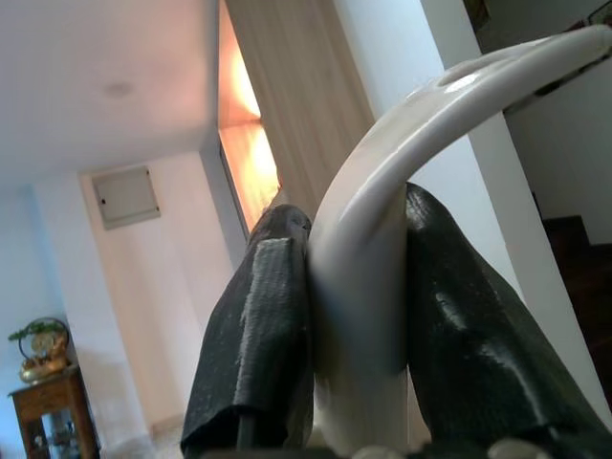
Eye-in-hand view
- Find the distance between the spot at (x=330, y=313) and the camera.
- 2.8 inches.
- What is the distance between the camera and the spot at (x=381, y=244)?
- 2.6 inches.
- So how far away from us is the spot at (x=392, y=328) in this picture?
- 2.7 inches.
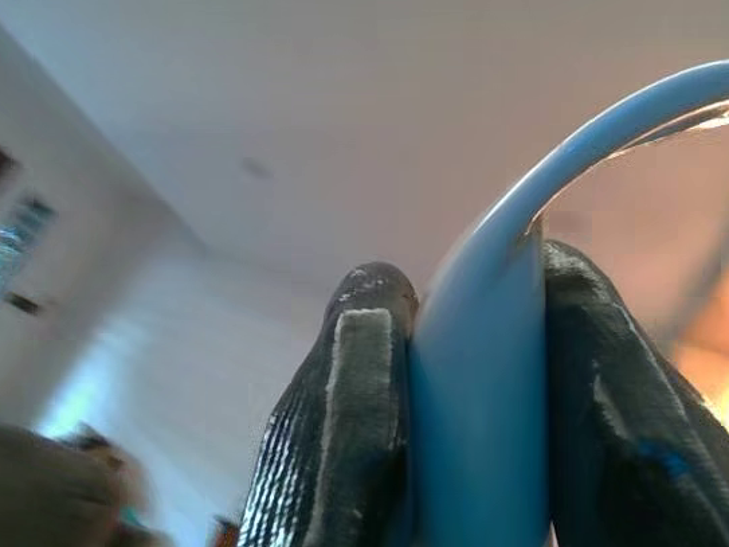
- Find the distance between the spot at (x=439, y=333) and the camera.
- 2.7 inches.
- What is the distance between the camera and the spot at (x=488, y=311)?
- 2.7 inches.
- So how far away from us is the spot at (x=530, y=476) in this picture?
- 2.7 inches.
